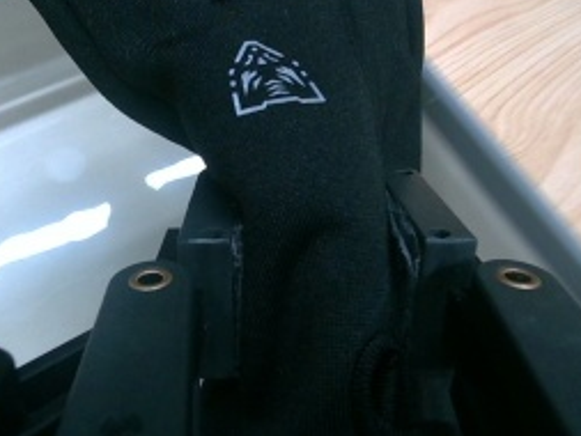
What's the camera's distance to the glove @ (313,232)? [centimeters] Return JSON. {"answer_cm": 8.6}
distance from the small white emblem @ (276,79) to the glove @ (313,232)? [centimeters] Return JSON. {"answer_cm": 2.9}
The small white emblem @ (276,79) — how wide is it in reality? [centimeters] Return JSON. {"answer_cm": 1.4}
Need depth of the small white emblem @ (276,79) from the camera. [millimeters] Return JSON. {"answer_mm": 92}
